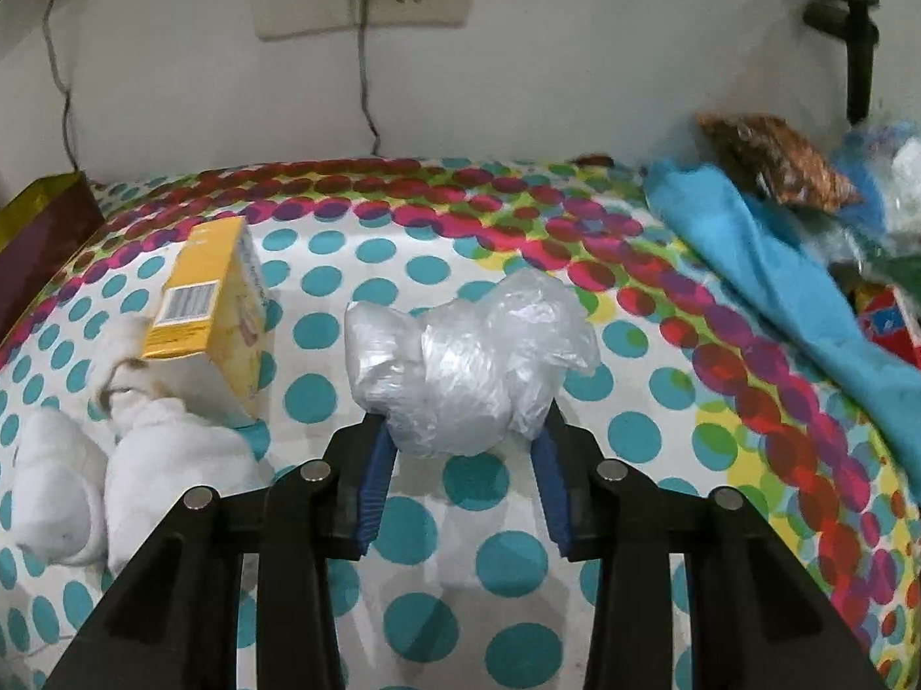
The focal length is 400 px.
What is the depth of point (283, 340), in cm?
18.2
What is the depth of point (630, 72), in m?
0.279
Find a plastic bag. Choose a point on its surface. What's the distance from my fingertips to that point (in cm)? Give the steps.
Where the fingertips would meet: pixel (466, 402), depth ≈ 12.9 cm
Plastic bag: pixel (458, 374), depth ≈ 9.5 cm
Ahead = object depth - fingertip depth = 9.5 - 12.9 = -3.4 cm
Right of the fingertips ≈ -0.2 cm
Down from the fingertips ≈ -1.7 cm
Total distance = √(ahead² + right² + down²) = √((-3.4)² + (-0.2)² + (-1.7)²) = 3.8 cm
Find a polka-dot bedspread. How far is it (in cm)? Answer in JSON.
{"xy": [462, 590], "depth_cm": 10.5}
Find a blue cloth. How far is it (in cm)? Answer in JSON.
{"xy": [699, 202], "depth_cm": 24.7}
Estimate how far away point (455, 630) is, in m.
0.095
